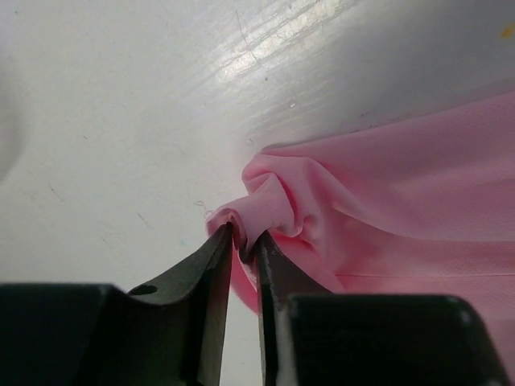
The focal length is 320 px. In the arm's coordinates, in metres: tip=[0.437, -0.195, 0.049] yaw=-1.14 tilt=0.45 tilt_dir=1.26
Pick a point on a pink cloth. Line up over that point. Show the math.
Pink cloth: pixel (401, 207)
Where the gripper would land: (267, 195)
Gap right in the image ≈ 0.067 m
Gap up in the image ≈ 0.013 m (measured parallel to the ground, though from here the point appears below the landing spot)
Image right, in the arm's axes = (cos(yaw), sin(yaw)) = (cos(-1.14), sin(-1.14)) = (0.418, -0.909)
Image up, in the arm's axes = (-sin(yaw), cos(yaw)) = (0.909, 0.418)
Move = gap right × image right + gap up × image up = 0.067 × (0.418, -0.909) + 0.013 × (0.909, 0.418) = (0.040, -0.055) m
Goal = tip + move = (0.437, -0.195) + (0.040, -0.055) = (0.477, -0.250) m
Length of the move = √(0.040² + (-0.055)²) = 0.068 m
Lined up before moving (within 0.02 m)? 0.068 ≥ 0.02, so no
